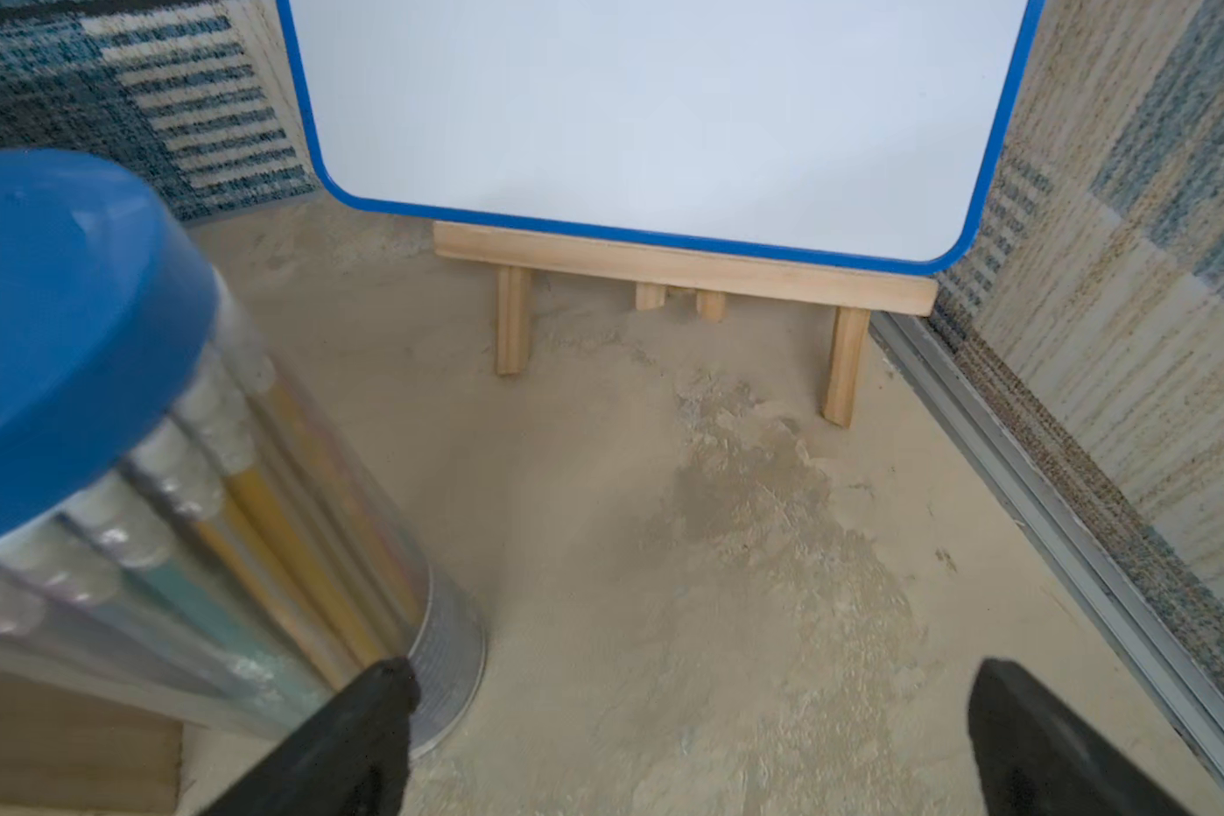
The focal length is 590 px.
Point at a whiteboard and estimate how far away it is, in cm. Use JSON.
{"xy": [661, 42], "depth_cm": 23.4}
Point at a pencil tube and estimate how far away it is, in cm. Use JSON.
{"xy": [26, 351], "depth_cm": 7.9}
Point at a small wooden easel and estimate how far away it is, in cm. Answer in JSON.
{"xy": [680, 270], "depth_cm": 26.4}
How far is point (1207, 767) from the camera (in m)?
0.243
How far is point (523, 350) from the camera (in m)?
0.321
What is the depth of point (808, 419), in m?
0.324
